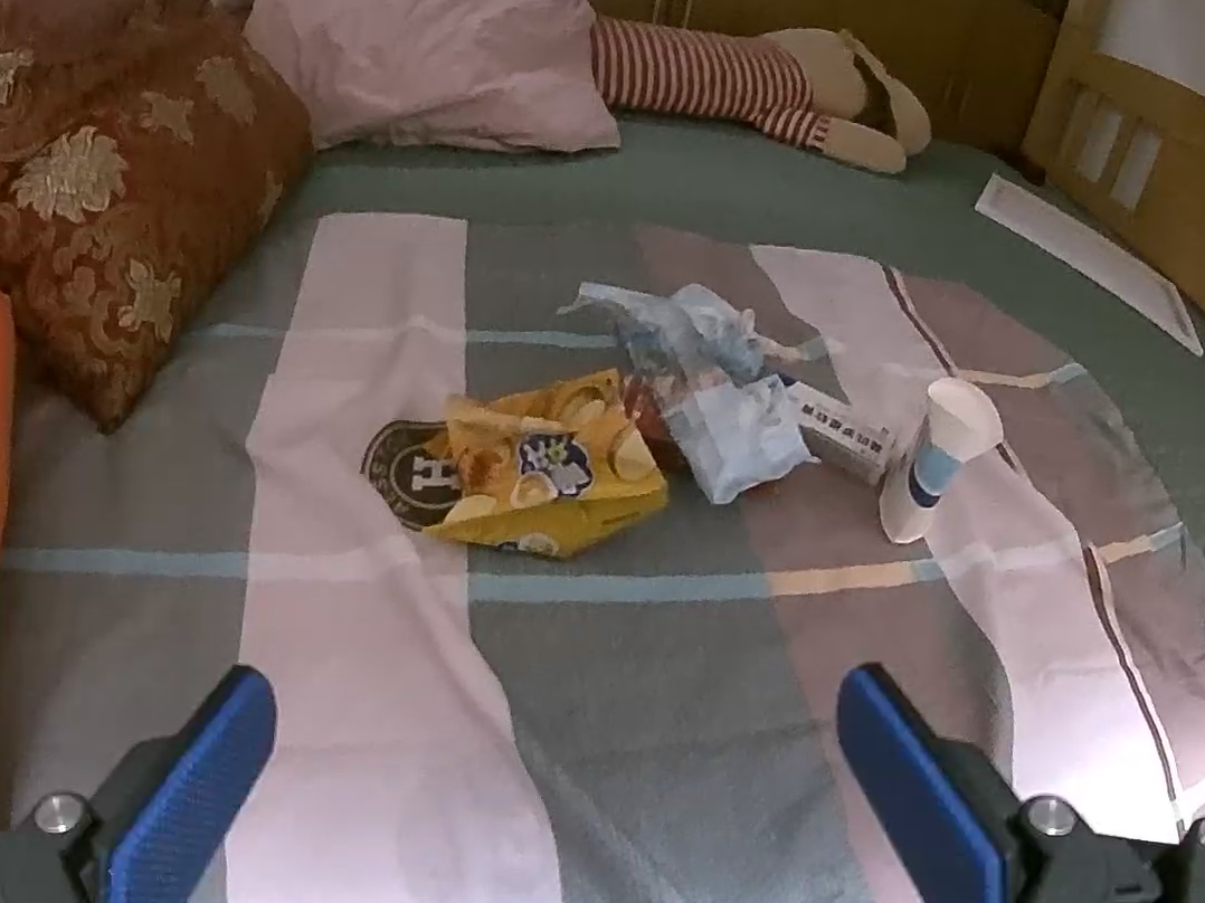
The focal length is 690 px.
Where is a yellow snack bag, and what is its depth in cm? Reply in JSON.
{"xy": [552, 467], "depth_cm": 32.5}
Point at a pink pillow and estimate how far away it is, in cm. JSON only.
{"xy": [402, 38], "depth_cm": 68.8}
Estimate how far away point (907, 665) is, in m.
0.316
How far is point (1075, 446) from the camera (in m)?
0.477
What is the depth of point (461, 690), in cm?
28.1
